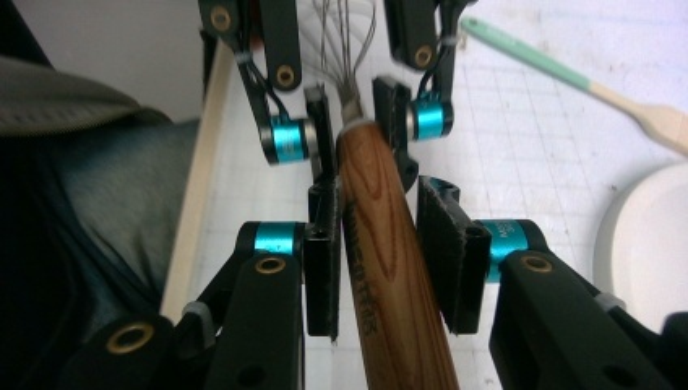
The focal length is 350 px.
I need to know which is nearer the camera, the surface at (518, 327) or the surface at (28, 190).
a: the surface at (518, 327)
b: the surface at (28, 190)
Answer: a
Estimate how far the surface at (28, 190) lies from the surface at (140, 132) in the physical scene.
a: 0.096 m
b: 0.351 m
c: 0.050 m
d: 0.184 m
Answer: a
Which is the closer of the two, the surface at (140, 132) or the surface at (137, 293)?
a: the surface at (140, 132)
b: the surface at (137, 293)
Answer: b
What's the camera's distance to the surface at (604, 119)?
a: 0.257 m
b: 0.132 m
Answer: a
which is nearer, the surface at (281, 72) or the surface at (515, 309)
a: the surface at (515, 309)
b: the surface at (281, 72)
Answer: a
